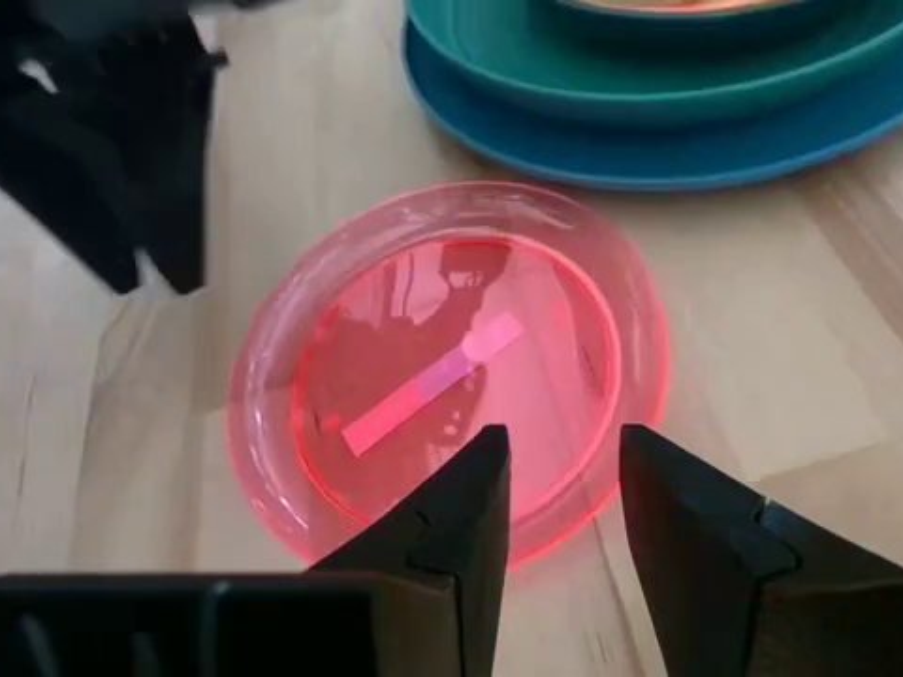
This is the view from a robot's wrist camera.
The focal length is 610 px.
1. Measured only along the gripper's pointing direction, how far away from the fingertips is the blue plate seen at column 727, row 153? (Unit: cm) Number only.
14.0
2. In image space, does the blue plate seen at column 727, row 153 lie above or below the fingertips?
above
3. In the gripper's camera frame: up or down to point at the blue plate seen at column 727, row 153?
up
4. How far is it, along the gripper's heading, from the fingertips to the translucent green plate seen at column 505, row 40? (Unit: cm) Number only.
21.9
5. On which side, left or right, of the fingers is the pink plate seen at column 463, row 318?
left
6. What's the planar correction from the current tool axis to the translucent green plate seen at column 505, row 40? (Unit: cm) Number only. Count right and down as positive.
[-1.5, -8.8]
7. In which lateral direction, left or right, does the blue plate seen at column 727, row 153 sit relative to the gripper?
right
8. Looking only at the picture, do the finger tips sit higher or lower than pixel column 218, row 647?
higher
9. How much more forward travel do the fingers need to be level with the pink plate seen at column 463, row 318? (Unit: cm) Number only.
12.4
